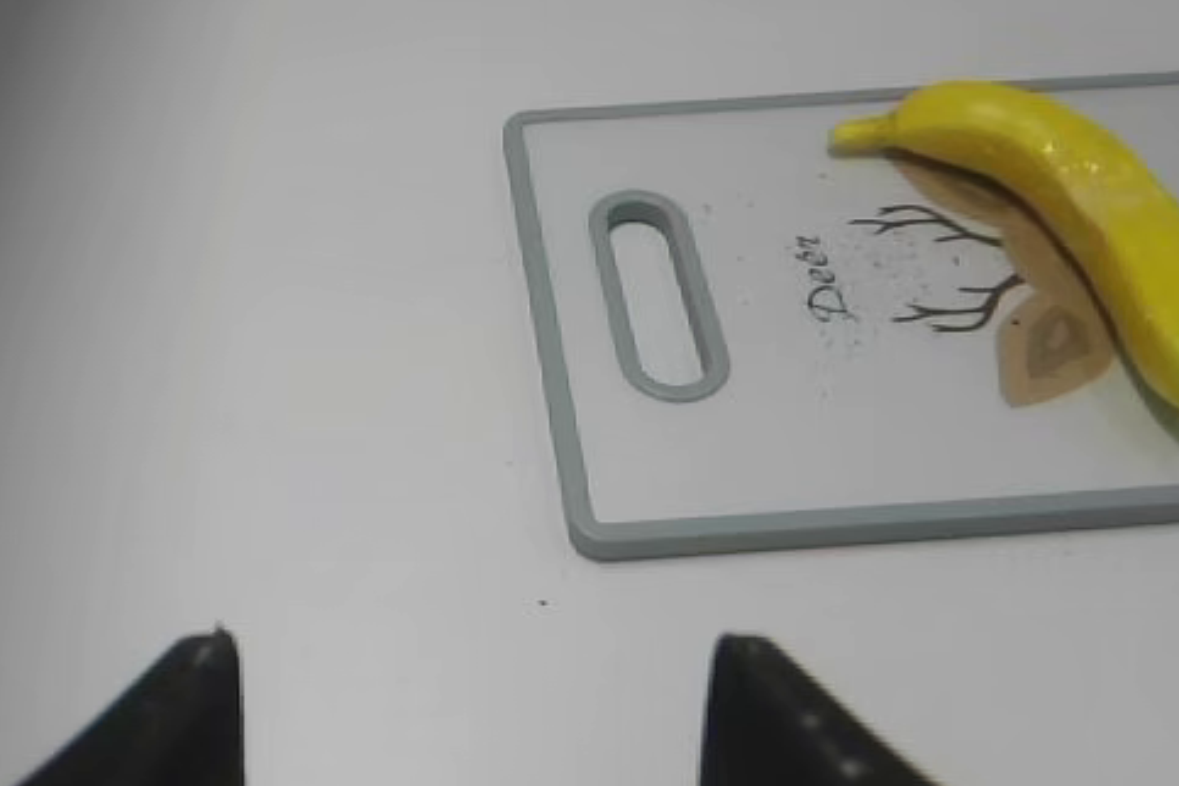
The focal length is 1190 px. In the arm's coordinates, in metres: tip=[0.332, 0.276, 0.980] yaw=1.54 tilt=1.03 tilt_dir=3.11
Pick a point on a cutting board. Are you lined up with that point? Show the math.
Cutting board: at (740, 528)
Spot straight below the gripper: below the image
Offset right in the image ≈ 0.094 m
Offset up in the image ≈ 0.164 m
Image right, in the arm's axes = (cos(yaw), sin(yaw)) = (cos(1.54), sin(1.54)) = (0.031, 1.000)
Image up, in the arm's axes = (-sin(yaw), cos(yaw)) = (-1.000, 0.031)
Move = offset right × image right + offset up × image up = 0.094 × (0.031, 1.000) + 0.164 × (-1.000, 0.031) = (-0.161, 0.099) m
New position = tip + move = (0.332, 0.276) + (-0.161, 0.099) = (0.171, 0.375) m
Length of the move = √((-0.161)² + 0.099²) = 0.189 m
Lined up (within 0.02 m)? 0.189 ≥ 0.02, so no
